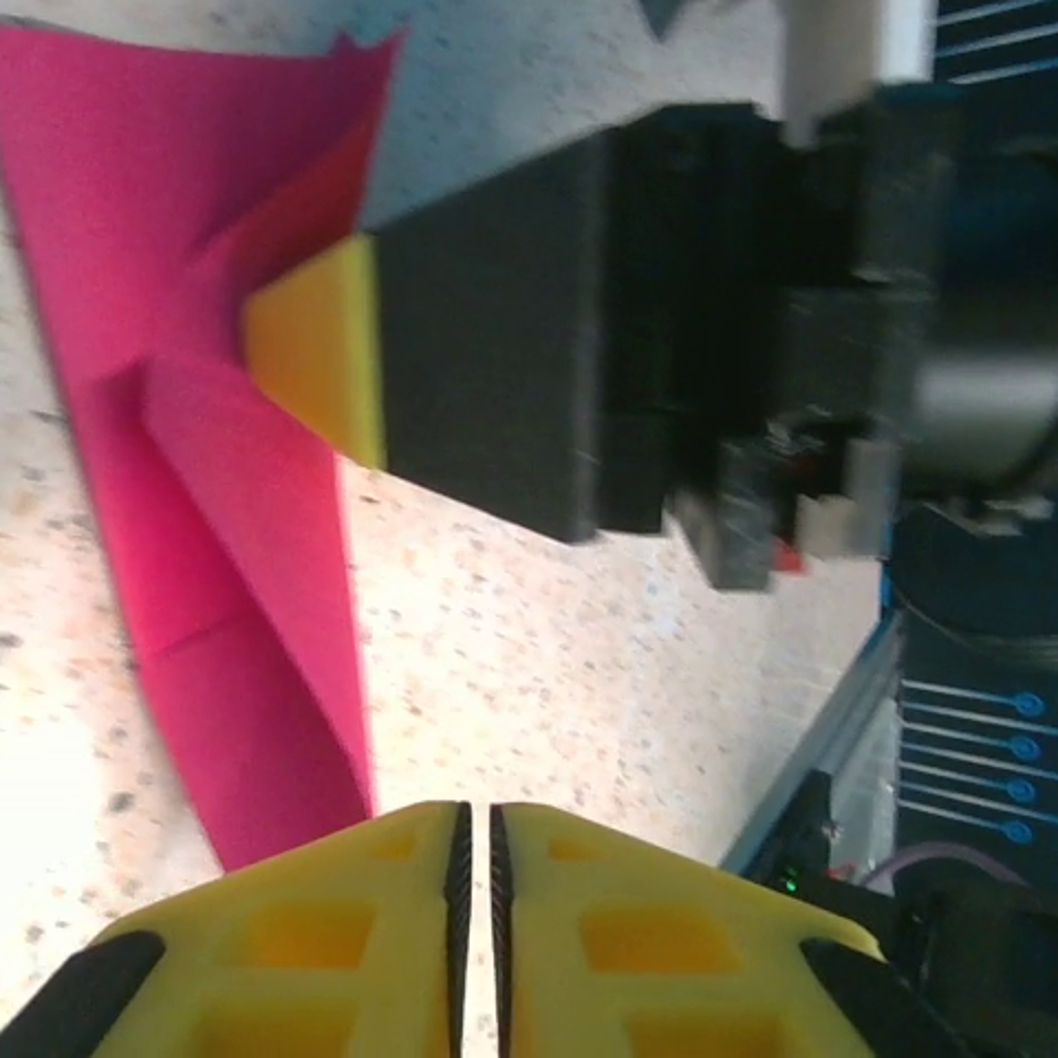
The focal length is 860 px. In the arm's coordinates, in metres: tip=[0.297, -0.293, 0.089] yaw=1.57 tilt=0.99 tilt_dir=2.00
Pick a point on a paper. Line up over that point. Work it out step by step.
Paper: pixel (173, 177)
Where the gripper would land: (87, 702)
Gap right in the picture ≈ 0.018 m
Gap up in the picture ≈ 0.087 m
Picture right, in the arm's axes = (cos(yaw), sin(yaw)) = (cos(1.57), sin(1.57)) = (0.001, 1.000)
Picture up, in the arm's axes = (-sin(yaw), cos(yaw)) = (-1.000, 0.001)
Move = gap right × picture right + gap up × picture up = 0.018 × (0.001, 1.000) + 0.087 × (-1.000, 0.001) = (-0.087, 0.018) m
New position = tip + move = (0.297, -0.293) + (-0.087, 0.018) = (0.210, -0.275) m
Distance to move = √((-0.087)² + 0.018²) = 0.089 m
Lined up before the move (within 0.02 m)? 0.089 ≥ 0.02, so no
